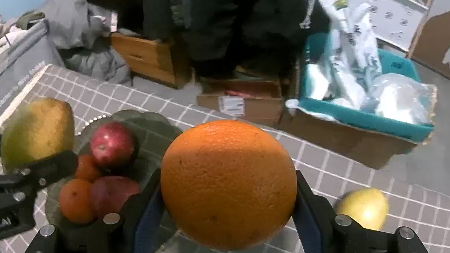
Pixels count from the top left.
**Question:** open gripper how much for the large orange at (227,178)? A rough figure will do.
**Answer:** 6 cm

